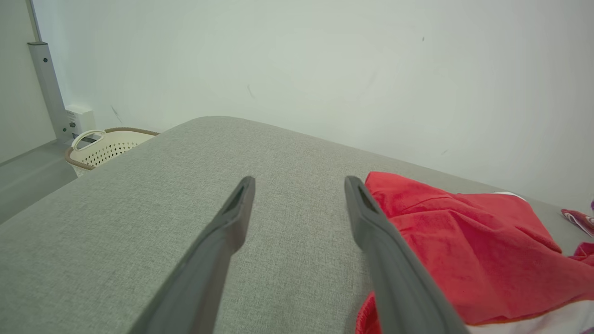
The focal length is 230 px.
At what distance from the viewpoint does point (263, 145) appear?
374 millimetres

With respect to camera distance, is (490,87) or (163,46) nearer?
(490,87)

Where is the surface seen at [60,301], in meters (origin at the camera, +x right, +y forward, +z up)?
(-0.168, 0.148, -0.090)

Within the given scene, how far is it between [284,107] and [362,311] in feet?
1.797

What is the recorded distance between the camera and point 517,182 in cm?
60.8

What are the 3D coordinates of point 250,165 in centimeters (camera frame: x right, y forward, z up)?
(-6.3, 31.3, 1.5)

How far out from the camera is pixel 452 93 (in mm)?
540

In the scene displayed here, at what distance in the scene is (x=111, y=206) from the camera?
22.2 centimetres

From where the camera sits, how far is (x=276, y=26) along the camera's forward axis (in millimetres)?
537

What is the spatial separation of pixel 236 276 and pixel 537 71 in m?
0.759

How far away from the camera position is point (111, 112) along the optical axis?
71.9 cm

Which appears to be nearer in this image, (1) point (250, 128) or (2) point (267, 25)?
(1) point (250, 128)

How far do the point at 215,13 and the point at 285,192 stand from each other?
0.539 meters

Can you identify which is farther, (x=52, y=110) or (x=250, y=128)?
(x=52, y=110)

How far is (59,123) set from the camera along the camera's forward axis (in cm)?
67.7

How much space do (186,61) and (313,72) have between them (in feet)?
1.152

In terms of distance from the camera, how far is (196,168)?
28.8 centimetres

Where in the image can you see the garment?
(464, 241)
